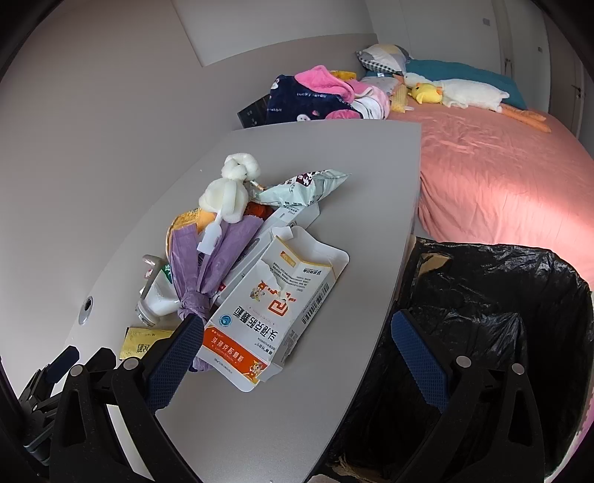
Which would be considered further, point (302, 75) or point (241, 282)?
point (302, 75)

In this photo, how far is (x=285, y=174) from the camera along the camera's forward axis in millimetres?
329

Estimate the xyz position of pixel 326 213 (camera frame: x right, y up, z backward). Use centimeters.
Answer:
(3.3, 4.1, -25.4)

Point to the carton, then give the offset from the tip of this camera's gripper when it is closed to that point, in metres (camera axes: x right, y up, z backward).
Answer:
[275,308], offset (-0.019, -0.012, -0.056)

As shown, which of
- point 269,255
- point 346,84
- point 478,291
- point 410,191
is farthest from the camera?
point 346,84

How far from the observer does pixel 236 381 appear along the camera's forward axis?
0.15 metres

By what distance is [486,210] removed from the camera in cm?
61.5

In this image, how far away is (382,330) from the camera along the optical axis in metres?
0.16

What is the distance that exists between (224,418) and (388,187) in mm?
297

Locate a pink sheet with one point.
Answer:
(501, 178)

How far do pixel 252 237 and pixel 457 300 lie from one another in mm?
397

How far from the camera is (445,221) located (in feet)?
2.48

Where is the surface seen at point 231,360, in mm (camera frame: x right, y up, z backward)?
(-52, -88, -162)

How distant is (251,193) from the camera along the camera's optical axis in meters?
0.23

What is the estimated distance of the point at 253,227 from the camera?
0.22 metres

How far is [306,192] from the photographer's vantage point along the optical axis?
20.1 centimetres

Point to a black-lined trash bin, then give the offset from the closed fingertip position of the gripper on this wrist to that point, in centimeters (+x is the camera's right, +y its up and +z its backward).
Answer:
[483, 316], offset (38.4, -10.1, -21.2)

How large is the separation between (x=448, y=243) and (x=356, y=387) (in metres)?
0.25

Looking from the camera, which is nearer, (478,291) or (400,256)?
(400,256)

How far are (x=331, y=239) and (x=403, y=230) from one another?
7.4 cm
